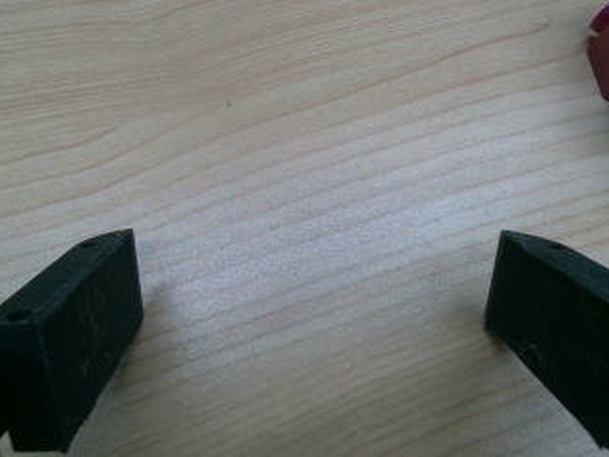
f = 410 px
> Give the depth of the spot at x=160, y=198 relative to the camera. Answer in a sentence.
The spot at x=160, y=198 sits 4.5 inches from the camera.
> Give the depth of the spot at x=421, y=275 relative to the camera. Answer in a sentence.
The spot at x=421, y=275 sits 4.3 inches from the camera.
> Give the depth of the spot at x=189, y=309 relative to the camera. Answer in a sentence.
The spot at x=189, y=309 sits 3.9 inches from the camera.
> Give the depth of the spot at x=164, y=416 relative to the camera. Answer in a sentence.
The spot at x=164, y=416 sits 3.5 inches from the camera.
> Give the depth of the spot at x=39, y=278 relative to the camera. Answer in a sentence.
The spot at x=39, y=278 sits 2.5 inches from the camera.
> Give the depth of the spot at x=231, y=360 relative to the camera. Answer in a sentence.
The spot at x=231, y=360 sits 3.8 inches from the camera.
